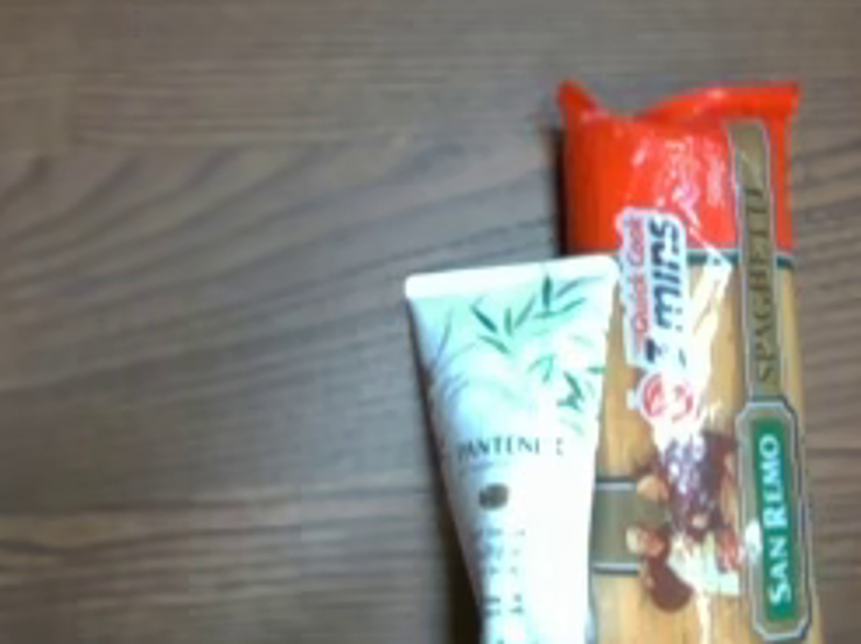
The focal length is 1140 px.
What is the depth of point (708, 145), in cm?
40.5
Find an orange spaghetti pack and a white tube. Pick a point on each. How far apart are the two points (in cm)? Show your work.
Orange spaghetti pack: at (677, 169), depth ≈ 40.1 cm
White tube: at (512, 323), depth ≈ 38.7 cm
Difference across the image ≈ 7.9 cm
Depth difference = 40.1 - 38.7 = 1.4 cm
Distance = √(difference across the image² + depth difference²) = √(7.9² + 1.4²) = 8.0 cm
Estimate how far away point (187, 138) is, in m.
0.409
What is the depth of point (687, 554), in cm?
37.8
